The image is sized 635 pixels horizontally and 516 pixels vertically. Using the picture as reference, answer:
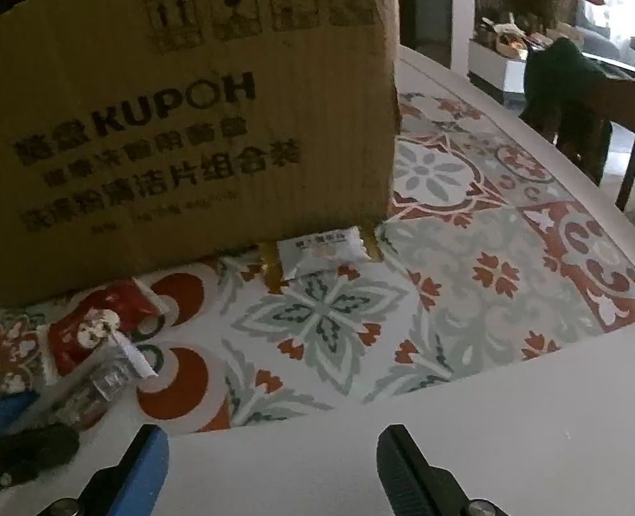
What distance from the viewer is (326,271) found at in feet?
0.63

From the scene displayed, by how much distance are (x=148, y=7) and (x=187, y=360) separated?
0.14 m

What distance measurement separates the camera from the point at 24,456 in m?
0.10

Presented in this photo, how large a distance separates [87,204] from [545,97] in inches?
17.07

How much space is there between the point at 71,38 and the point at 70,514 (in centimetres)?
14.8

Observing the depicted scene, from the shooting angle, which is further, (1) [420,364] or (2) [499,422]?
(1) [420,364]

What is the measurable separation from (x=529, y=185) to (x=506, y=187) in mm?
21

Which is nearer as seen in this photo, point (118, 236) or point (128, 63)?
point (128, 63)

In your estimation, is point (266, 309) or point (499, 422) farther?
point (266, 309)

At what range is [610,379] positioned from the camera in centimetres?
14.0

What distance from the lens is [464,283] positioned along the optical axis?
0.600 ft

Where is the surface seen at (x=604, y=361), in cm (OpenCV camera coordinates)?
(13.8, 4.1, 14.7)

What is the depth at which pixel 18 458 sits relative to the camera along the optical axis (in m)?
0.09

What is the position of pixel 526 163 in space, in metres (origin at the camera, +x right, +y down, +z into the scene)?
(0.159, -0.077, 0.267)

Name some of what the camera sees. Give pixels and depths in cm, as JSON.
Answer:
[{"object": "floral mat", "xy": [460, 241], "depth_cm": 20.5}, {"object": "red snack packet", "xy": [84, 331], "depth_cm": 15.1}, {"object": "cardboard box", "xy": [152, 139], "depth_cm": 14.6}, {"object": "round white table", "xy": [460, 460], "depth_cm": 12.2}]

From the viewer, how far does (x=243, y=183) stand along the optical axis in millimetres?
173

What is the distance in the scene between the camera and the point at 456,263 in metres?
0.19

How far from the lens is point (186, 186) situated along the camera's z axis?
0.543 feet
